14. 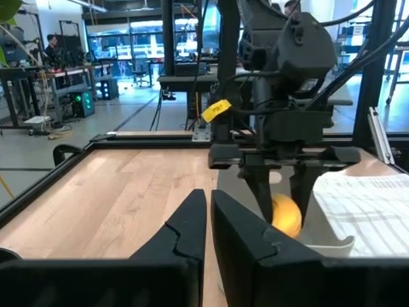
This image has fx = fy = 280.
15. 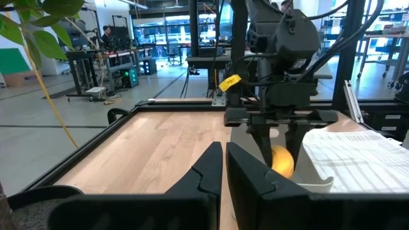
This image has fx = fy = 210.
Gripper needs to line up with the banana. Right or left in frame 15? Right.
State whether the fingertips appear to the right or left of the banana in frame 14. Left.
